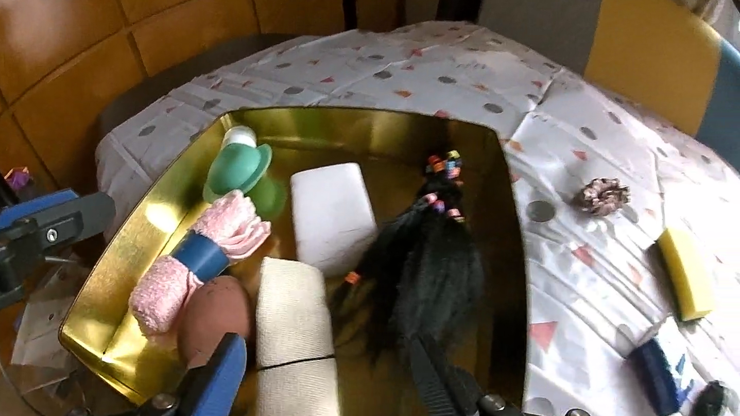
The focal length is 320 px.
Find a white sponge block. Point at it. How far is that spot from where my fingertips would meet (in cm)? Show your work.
Where the fingertips would meet: at (330, 341), depth: about 12.9 cm
White sponge block: at (332, 217), depth: about 22.5 cm
Forward = object depth - fingertip depth = 22.5 - 12.9 = 9.6 cm
Right of the fingertips: about 0.3 cm
Down from the fingertips: about -6.3 cm
Straight-line distance = sqrt(forward^2 + right^2 + down^2) = sqrt(9.6^2 + 0.3^2 + (-6.3)^2) = 11.5 cm
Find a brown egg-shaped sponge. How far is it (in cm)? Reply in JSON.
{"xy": [217, 312], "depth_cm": 16.6}
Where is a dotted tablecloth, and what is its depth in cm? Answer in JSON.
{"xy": [562, 111], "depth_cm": 35.1}
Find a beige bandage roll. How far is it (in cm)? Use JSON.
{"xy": [296, 343], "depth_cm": 16.2}
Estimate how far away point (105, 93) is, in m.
0.610
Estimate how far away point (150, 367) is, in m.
0.192
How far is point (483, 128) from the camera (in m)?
0.237
